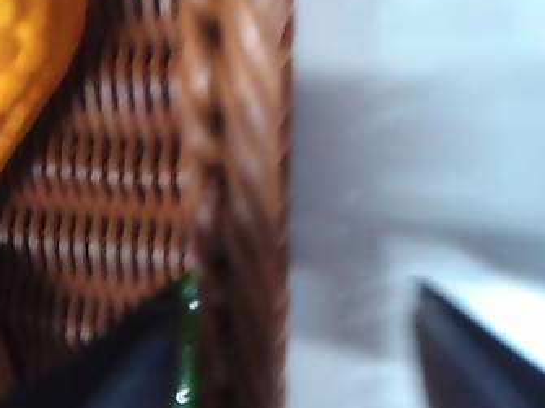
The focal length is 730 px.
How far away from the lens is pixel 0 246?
223 millimetres

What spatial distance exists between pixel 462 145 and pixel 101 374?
0.10 metres

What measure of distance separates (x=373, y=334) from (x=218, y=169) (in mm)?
70

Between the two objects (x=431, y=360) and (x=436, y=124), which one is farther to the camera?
(x=436, y=124)

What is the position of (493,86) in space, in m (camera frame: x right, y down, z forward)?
(0.048, -0.025, 0.156)

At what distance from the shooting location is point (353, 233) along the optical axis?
0.590 ft

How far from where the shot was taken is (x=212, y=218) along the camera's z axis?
0.14m

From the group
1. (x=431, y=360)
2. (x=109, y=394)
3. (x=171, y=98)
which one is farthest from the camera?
(x=171, y=98)

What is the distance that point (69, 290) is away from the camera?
21.2 cm

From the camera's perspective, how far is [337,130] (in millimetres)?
177

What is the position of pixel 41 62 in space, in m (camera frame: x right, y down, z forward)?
(-0.052, -0.032, 0.165)

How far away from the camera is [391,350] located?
0.18m

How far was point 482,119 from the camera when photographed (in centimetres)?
15.8

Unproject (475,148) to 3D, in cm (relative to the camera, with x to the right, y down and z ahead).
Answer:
(4.5, -1.2, 16.0)

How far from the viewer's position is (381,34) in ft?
0.55

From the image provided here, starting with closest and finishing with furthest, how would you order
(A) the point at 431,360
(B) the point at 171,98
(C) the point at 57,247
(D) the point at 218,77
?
(A) the point at 431,360
(D) the point at 218,77
(B) the point at 171,98
(C) the point at 57,247

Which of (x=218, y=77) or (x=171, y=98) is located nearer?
(x=218, y=77)

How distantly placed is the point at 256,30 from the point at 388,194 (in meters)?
0.06

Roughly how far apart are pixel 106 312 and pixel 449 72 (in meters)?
0.11

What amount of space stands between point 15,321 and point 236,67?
131 millimetres

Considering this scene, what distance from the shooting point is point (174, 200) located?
0.19 m

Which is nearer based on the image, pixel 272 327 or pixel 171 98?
pixel 272 327

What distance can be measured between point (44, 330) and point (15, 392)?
0.465ft
